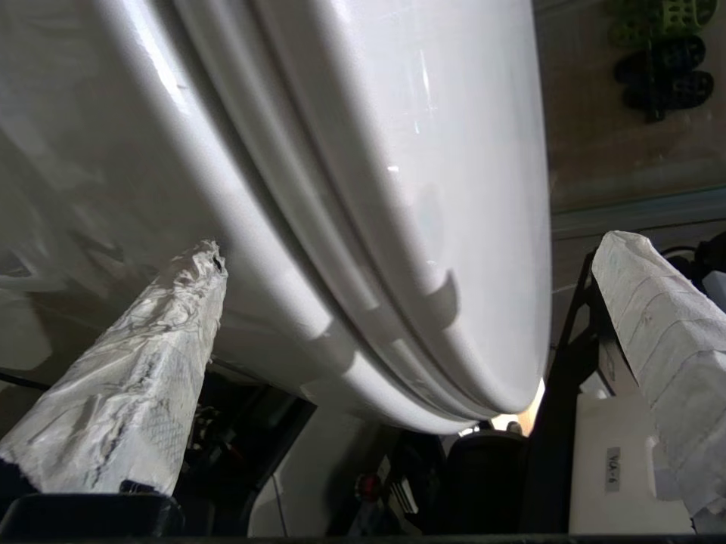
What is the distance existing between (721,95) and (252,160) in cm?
143.0

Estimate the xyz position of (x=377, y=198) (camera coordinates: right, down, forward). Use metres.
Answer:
(0.004, -0.020, 0.134)

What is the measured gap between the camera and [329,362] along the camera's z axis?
0.175 metres

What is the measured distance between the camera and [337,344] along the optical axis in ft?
0.559

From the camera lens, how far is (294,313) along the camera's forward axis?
157 millimetres

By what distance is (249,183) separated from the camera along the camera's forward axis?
12.7cm

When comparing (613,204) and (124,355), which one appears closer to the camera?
(124,355)

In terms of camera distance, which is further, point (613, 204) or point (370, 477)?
point (613, 204)

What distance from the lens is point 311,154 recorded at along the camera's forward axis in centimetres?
12.3

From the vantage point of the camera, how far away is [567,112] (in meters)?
1.332

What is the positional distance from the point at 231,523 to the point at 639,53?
1369mm

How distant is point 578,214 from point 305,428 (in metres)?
0.781

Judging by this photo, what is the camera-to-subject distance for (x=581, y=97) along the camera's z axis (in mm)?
1302

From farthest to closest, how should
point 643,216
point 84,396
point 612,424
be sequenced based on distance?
point 643,216 > point 612,424 > point 84,396

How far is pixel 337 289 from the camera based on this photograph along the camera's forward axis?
6.16 inches

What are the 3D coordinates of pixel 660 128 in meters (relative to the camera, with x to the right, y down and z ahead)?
(0.764, -0.367, 1.250)

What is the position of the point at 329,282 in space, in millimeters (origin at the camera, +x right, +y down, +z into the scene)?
(-10, 3, 156)

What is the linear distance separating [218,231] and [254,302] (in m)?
0.032

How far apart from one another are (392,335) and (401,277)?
28 millimetres

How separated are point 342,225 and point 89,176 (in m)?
0.072

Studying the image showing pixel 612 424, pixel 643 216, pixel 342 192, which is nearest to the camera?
pixel 342 192

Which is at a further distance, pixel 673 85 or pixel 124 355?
pixel 673 85

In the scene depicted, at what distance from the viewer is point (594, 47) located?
1.248 meters
